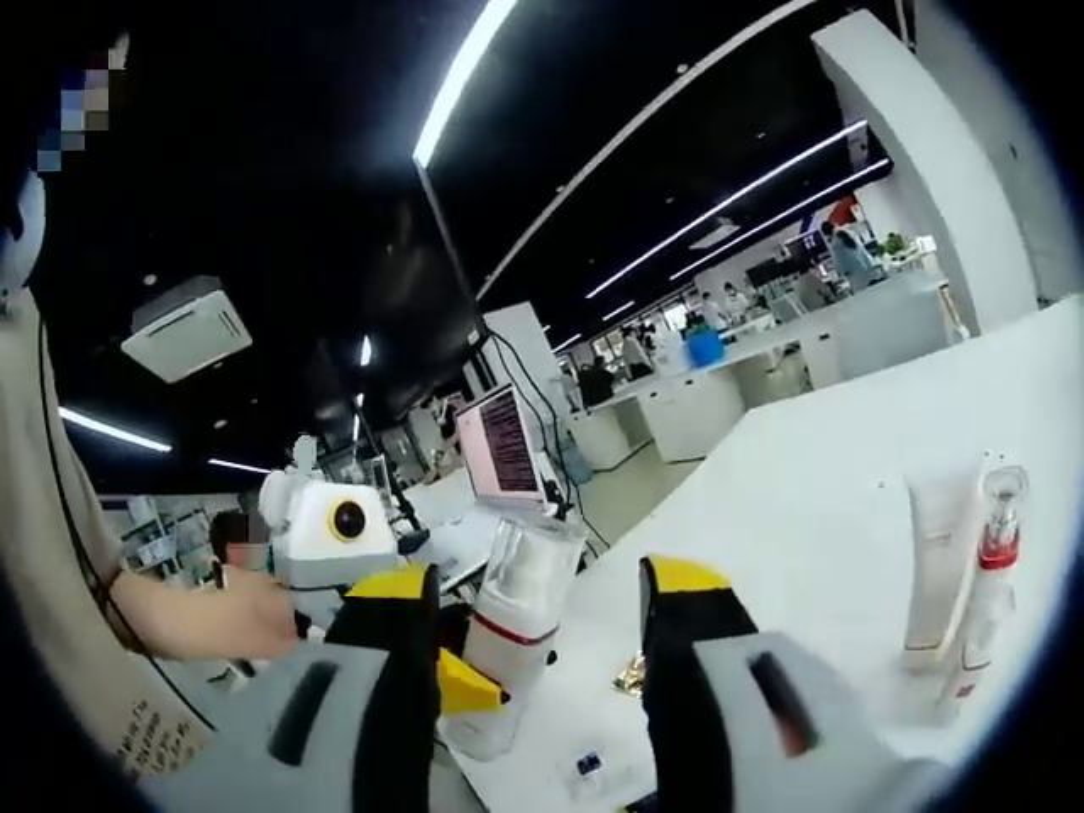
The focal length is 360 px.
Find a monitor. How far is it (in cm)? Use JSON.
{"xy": [495, 441], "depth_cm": 73.1}
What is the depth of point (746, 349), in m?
2.40
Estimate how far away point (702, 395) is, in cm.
256.0
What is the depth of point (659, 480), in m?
2.81
